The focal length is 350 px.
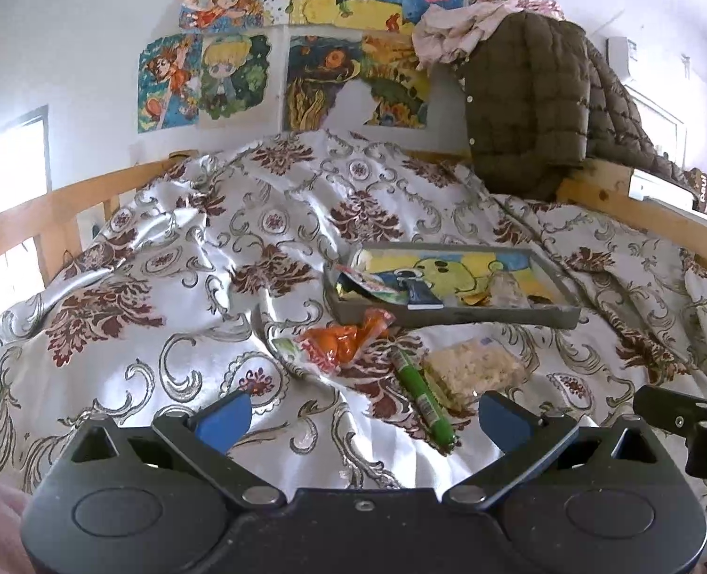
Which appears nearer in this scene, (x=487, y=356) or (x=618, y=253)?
(x=487, y=356)

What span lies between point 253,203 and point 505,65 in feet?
2.63

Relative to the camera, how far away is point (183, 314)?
1.225 ft

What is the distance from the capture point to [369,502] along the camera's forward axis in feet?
0.18

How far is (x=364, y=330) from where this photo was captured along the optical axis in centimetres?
40.1

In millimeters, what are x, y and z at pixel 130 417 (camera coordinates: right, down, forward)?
(-177, 99, 222)

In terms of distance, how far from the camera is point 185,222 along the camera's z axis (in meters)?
0.60

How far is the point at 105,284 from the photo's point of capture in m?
0.36

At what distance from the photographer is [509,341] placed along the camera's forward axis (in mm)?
409

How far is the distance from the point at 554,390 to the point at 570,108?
0.76 m

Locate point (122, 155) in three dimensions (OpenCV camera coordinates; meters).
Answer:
(-0.875, -0.510, 1.058)

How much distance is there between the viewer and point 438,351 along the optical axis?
1.266ft

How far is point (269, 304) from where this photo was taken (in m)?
0.44

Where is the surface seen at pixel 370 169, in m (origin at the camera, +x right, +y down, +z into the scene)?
(0.040, -0.292, 0.842)

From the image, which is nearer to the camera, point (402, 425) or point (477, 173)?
point (402, 425)

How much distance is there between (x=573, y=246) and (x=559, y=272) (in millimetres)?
97

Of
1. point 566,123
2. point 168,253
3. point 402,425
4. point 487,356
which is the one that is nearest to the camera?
point 402,425

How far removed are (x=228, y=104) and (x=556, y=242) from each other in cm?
111.5

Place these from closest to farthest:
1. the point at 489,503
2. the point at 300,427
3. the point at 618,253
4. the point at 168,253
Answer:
the point at 489,503 < the point at 300,427 < the point at 168,253 < the point at 618,253

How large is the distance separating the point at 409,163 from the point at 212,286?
0.64 metres

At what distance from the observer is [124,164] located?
1072 mm

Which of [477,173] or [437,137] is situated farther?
[437,137]

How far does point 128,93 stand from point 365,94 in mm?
895
